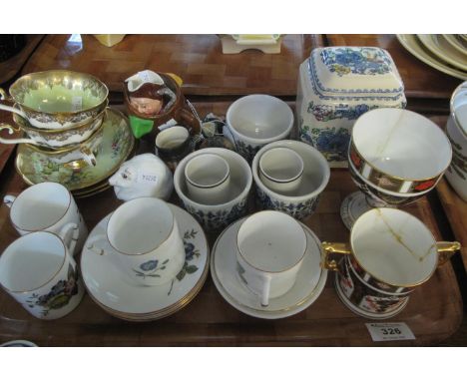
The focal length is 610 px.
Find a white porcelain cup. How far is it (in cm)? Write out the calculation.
Location: (144, 241)
Edges: (117, 208), (173, 278)
Size in pixels = sqrt((173 - 117)^2 + (278 - 208)^2) = 90 px
True size ≈ 8.4 cm
Distance from the camera = focal length * true size / size in pixels = 610 * 8.4 / 90 = 56.9 cm
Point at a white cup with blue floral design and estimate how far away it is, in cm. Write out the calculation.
Location: (269, 253)
Edges: (263, 305), (274, 210)
Size in pixels = sqrt((274 - 263)^2 + (305 - 210)^2) = 96 px
True size ≈ 9.1 cm
Distance from the camera = focal length * true size / size in pixels = 610 * 9.1 / 96 = 57.8 cm
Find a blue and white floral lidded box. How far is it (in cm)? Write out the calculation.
Location: (343, 95)
Edges: (304, 141), (381, 49)
Size in pixels = sqrt((381 - 304)^2 + (141 - 49)^2) = 120 px
True size ≈ 12.4 cm
Distance from the camera = focal length * true size / size in pixels = 610 * 12.4 / 120 = 63.0 cm
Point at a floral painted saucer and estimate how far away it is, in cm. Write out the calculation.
Location: (145, 296)
Edges: (87, 289), (208, 260)
Size in pixels = sqrt((208 - 87)^2 + (289 - 260)^2) = 124 px
True size ≈ 11.8 cm
Distance from the camera = focal length * true size / size in pixels = 610 * 11.8 / 124 = 58.0 cm
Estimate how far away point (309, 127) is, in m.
0.65
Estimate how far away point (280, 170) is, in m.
0.65
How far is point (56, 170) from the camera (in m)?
0.67
